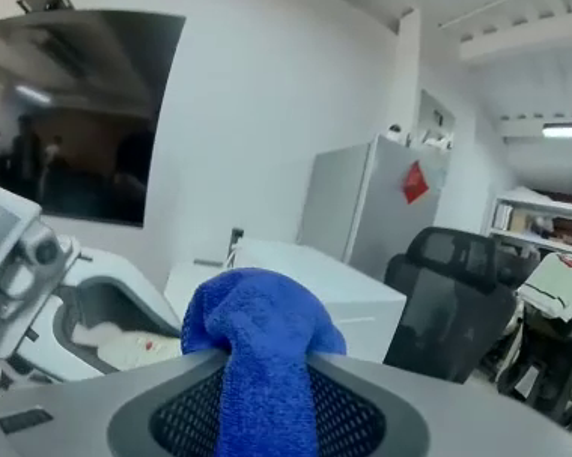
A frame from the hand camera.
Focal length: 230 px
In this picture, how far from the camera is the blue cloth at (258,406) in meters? around 0.079 m
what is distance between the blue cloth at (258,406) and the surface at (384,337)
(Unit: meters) around 0.477 m
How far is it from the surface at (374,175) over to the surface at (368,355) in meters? around 0.668 m
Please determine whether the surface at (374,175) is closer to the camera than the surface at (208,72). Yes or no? yes
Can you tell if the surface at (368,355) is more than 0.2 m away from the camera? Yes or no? yes
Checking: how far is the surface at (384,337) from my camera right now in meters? around 0.459 m
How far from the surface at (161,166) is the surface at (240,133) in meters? around 0.442 m
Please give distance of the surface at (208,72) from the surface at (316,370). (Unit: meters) around 1.353 m
